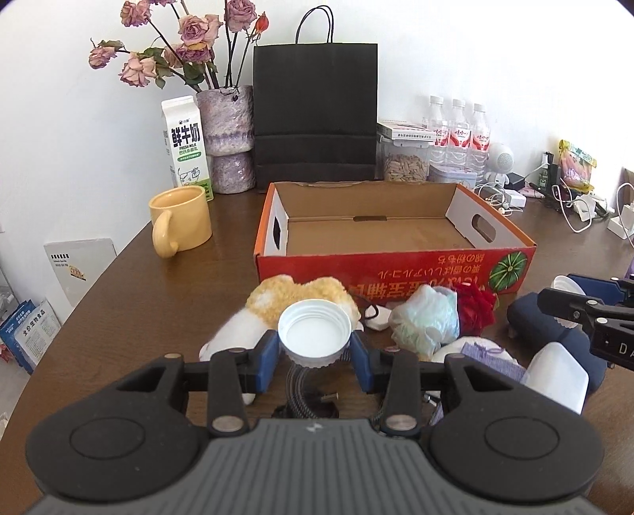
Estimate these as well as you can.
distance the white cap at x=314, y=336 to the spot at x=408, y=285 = 0.175m.
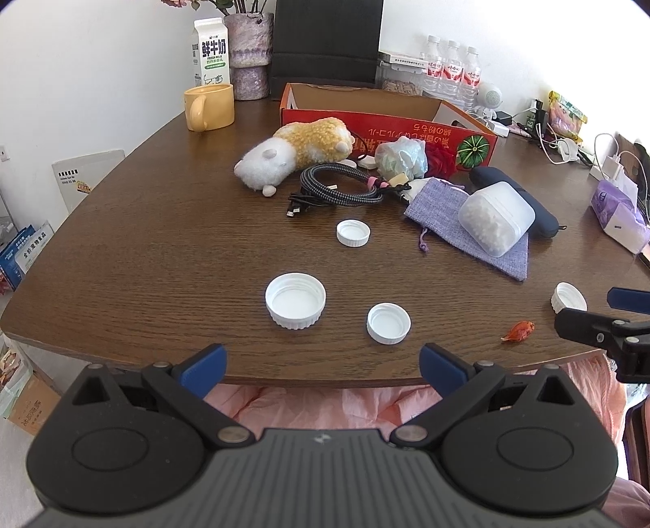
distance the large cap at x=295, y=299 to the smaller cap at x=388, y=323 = 0.066m.
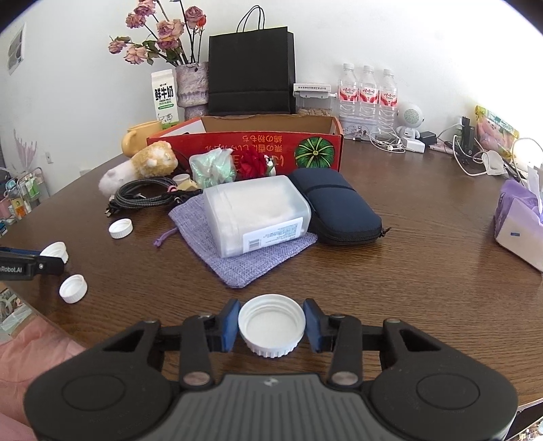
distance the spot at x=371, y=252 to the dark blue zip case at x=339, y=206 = 0.054m.
